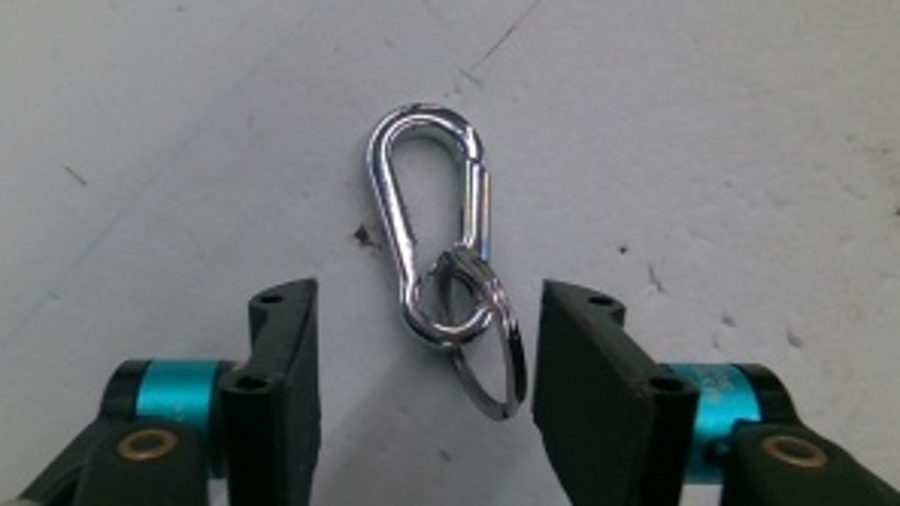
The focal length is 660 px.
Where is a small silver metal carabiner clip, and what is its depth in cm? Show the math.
Position in the image: (422, 119)
Endpoints: (413, 108), (484, 409)
Apparent span = √((484 − 413)² + (409 − 108)²) = 309 px
True span ≈ 6.0 cm
Depth = focal length × true span ÷ apparent span = 660 × 6.0 ÷ 309 = 12.8 cm
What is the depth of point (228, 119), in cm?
13.0
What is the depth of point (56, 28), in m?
0.132
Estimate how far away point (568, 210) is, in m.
0.132
